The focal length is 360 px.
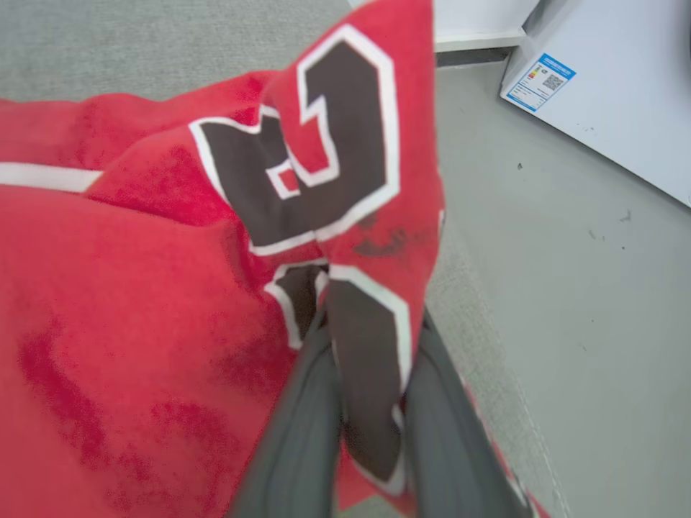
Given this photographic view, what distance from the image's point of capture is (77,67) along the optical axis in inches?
6.48

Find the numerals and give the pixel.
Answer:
(324, 144)

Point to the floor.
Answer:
(554,287)

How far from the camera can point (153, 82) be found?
0.564ft

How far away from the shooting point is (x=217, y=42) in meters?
0.19

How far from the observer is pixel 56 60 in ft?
0.54

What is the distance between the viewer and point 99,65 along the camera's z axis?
0.17m

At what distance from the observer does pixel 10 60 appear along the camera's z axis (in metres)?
0.16

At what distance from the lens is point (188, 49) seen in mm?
185

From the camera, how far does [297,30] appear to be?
0.706 ft
